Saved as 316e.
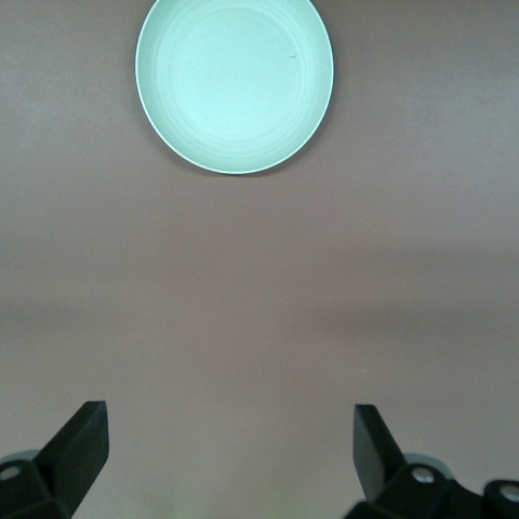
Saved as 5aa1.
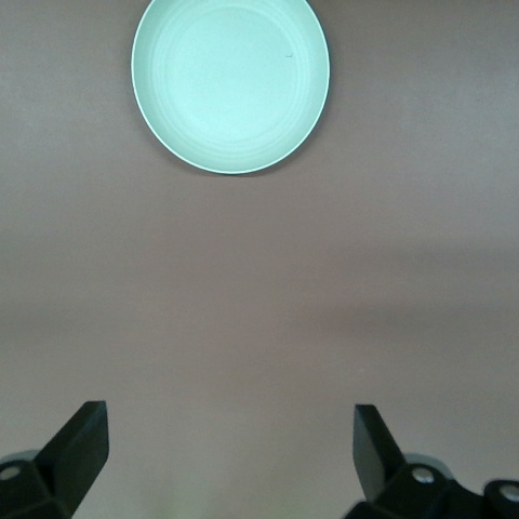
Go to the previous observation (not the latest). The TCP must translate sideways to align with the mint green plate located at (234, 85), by 1.9 cm left.
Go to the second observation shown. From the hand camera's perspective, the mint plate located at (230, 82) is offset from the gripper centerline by 23.4 cm up.
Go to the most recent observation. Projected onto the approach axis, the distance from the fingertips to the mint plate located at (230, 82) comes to 36.4 cm.
